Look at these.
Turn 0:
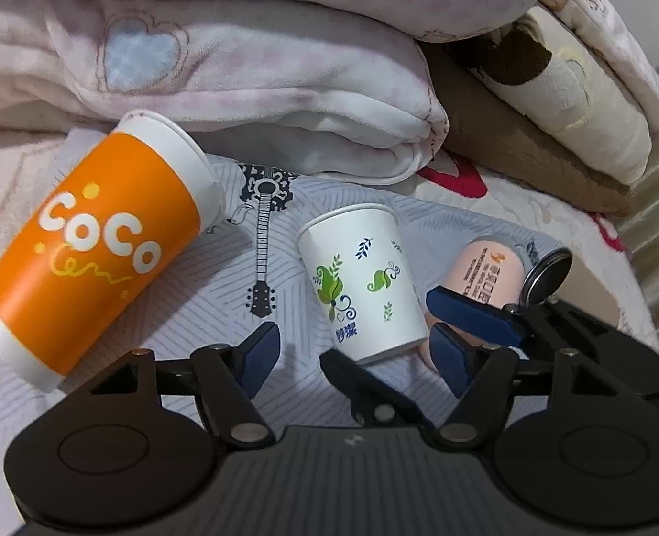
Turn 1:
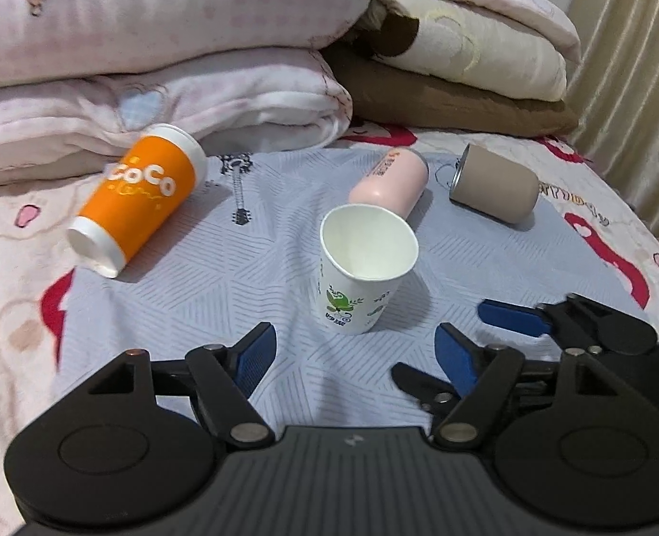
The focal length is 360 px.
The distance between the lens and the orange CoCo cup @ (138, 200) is 10.0 in.
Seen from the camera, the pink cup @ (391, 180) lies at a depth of 12.9 in.
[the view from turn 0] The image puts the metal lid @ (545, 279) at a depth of 11.7 in.
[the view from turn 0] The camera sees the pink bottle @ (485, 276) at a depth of 8.8 in.
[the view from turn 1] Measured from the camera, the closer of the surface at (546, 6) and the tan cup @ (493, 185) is the tan cup @ (493, 185).
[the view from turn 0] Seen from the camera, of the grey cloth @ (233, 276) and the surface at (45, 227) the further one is the grey cloth @ (233, 276).
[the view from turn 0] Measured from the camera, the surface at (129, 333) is 6.5 in away.
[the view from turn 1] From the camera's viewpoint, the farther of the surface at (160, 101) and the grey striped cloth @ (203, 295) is the surface at (160, 101).
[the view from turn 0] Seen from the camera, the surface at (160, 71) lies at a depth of 7.3 in.
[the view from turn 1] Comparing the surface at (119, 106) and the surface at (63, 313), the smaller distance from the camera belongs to the surface at (63, 313).
